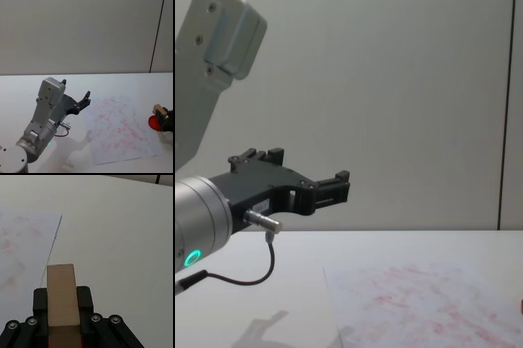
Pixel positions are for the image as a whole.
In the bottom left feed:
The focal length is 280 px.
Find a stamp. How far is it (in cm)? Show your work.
Position in the image: (61, 302)
Edges: (47, 308), (79, 307)
Apparent span = sqrt((79 - 47)**2 + (308 - 307)**2) = 32 px
True span ~ 1.8 cm
Distance = focal length * true span / apparent span = 280 * 1.8 / 32 = 15.8 cm
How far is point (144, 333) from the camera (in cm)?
23.0
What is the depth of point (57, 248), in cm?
30.9
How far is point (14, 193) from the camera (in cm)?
39.9
